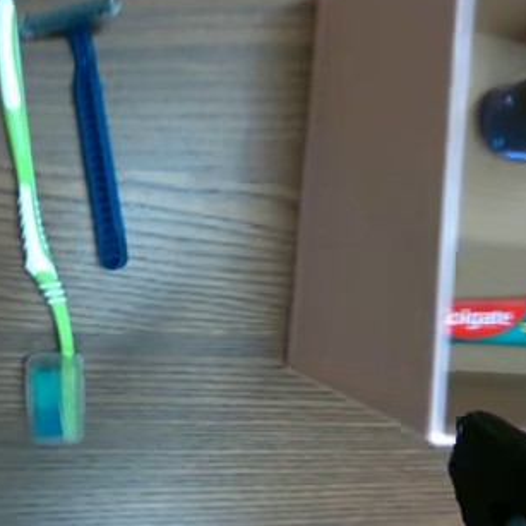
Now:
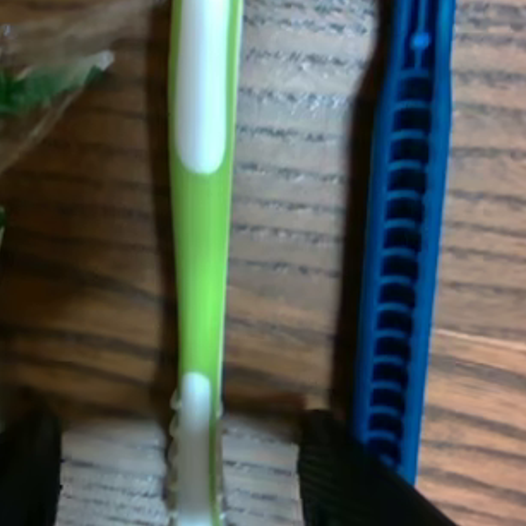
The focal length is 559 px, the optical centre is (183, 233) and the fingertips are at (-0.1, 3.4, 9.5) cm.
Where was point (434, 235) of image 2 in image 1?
[103, 126]
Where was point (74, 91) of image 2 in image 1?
out of view
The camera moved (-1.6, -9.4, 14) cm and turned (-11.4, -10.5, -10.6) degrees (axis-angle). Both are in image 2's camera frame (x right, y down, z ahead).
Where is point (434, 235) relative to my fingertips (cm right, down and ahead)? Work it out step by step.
In image 1: (103, 126)
Lens distortion: small
Corrected for the turn = (103, 126) rotated by (11.4, 10.5, 10.6) degrees = (237, 2)
Shift in y = 2 - 235 = -233 px
Pixels from centre = 2 - 233 = -231 px
Depth = (focal length × move down - pixels from centre × move ahead) / shift = (559 × (-9.4) - (-231) × 14) / (-233) = (-5254.6 - (-3234)) / (-233) = -2020.6 / (-233) = 8.7 cm
Right of the camera = (x - centre x) × depth / focal length = (434 - 183) × 8.7 / 559 = 3.9 cm
Down from the camera = (y - centre y) × depth / focal length = (235 - 233) × 8.7 / 559 = 0.0 cm
Offset = (right, down, depth) - fingertips = (3.9, 0.0, 8.7) - (-0.1, 3.4, 9.5) = (4.0, -3.4, -0.8) cm
Would closing now pinch that exact spot? no
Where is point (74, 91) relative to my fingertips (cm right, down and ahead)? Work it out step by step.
In image 1: out of view, so can't triangulate
Depth ≈ 8.5 cm
Right of the camera = (x - centre x) × depth / focal length = (74 - 183) × 8.5 / 559 = -1.7 cm
Down from the camera = (y - centre y) × depth / focal length = (91 - 233) × 8.5 / 559 = -2.2 cm
Offset = (right, down, depth) - fingertips = (-1.7, -2.2, 8.5) - (-0.1, 3.4, 9.5) = (-1.6, -5.6, -1.0) cm
Would closing now pinch that exact spot? no
